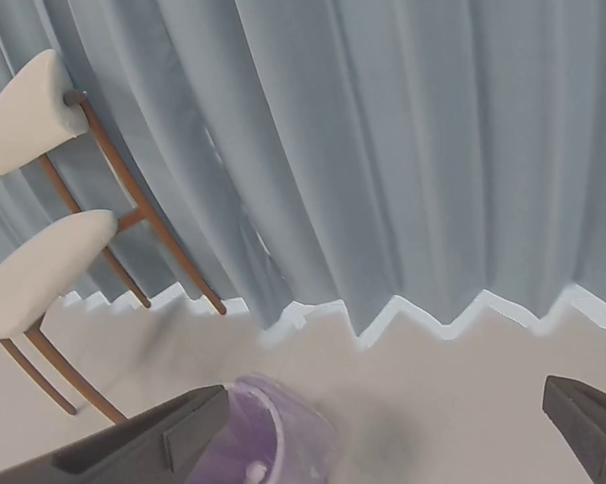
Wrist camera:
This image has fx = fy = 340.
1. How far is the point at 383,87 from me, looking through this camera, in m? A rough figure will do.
I'd say 0.48 m.
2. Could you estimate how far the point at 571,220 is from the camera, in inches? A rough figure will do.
It's 18 in away.
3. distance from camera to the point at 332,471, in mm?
The depth is 577 mm.
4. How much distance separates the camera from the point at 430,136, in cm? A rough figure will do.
Roughly 46 cm.
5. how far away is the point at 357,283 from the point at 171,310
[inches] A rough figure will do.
I get 27 in.
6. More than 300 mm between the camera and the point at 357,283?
Yes
